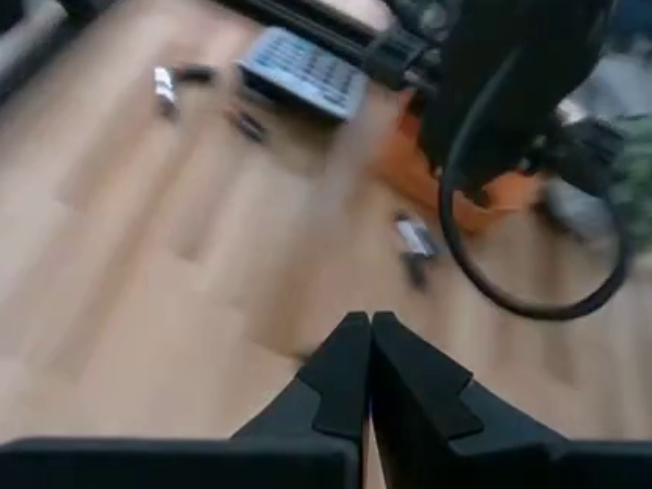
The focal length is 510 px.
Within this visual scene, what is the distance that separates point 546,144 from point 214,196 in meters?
0.261

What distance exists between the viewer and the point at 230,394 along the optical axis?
345 millimetres

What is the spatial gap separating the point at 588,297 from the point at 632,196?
0.372ft

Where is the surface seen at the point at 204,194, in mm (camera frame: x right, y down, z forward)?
(-103, -42, 429)

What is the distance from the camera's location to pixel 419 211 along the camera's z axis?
1.692ft

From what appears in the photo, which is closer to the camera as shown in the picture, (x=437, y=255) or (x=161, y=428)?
(x=161, y=428)

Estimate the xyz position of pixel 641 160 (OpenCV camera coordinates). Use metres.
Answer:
(0.311, -0.083, 0.495)

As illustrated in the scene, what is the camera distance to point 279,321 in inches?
15.36

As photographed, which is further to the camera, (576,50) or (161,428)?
(161,428)

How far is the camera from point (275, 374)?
36.6cm

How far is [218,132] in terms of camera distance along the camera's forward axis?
474mm

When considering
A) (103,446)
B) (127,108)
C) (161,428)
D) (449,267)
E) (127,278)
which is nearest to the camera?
(103,446)

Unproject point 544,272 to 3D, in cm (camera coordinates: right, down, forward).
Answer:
(23.4, 3.0, 53.9)

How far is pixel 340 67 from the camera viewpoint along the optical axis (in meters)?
0.578

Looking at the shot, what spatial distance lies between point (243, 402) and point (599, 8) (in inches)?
11.89

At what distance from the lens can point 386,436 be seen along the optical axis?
8.6cm

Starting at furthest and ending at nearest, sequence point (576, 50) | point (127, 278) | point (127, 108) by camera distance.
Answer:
point (127, 108), point (127, 278), point (576, 50)

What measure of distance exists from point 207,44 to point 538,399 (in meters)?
0.477

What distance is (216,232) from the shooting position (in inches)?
16.27

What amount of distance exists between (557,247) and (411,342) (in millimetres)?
540

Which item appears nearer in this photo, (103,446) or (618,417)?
(103,446)

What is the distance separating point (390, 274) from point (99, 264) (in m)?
0.240

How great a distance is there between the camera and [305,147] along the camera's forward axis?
0.506m
